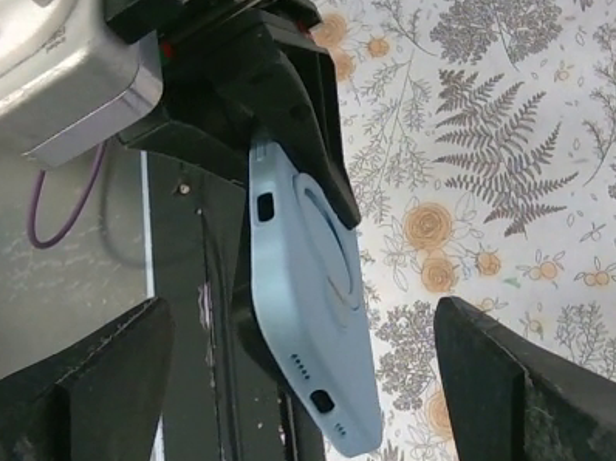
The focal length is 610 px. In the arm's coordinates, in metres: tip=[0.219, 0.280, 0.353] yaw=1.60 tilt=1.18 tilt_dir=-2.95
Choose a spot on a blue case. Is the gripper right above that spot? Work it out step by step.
Blue case: at (308, 303)
Going straight down, the gripper lands at: (324, 325)
Offset right in the picture: about -0.006 m
Offset up in the picture: about 0.007 m
Picture right, in the arm's axes = (cos(yaw), sin(yaw)) = (cos(1.60), sin(1.60)) = (-0.029, 1.000)
Picture up, in the arm's axes = (-sin(yaw), cos(yaw)) = (-1.000, -0.029)
Move = offset right * picture right + offset up * picture up = -0.006 * (-0.029, 1.000) + 0.007 * (-1.000, -0.029) = (-0.007, -0.006) m
Goal = tip + move = (0.219, 0.280) + (-0.007, -0.006) = (0.212, 0.274) m
Length of the move = sqrt((-0.007)^2 + (-0.006)^2) = 0.009 m
Lined up (within 0.02 m)? 0.009 < 0.02, so yes
